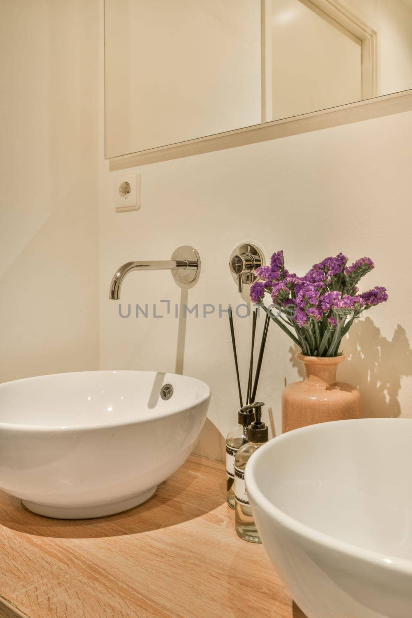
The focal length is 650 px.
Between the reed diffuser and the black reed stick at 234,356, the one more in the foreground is the reed diffuser.
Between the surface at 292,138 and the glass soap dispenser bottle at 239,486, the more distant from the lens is the surface at 292,138.
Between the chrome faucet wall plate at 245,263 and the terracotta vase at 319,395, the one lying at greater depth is the chrome faucet wall plate.
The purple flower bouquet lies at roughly 84.6 cm from the camera.
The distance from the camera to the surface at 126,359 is 128.1 cm.
